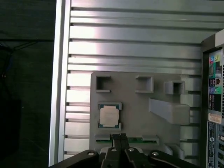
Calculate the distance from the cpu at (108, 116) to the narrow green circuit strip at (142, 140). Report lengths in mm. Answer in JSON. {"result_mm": 92}
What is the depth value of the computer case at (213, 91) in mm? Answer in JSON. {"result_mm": 307}
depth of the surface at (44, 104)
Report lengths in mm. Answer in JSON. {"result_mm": 1186}
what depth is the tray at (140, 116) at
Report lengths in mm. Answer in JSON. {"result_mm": 333}
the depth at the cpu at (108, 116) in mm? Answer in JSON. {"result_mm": 318}
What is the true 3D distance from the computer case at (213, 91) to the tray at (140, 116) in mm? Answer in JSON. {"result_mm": 172}
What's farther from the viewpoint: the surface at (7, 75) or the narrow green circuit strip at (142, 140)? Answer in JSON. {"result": "surface at (7, 75)"}
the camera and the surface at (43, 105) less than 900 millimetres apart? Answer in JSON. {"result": false}
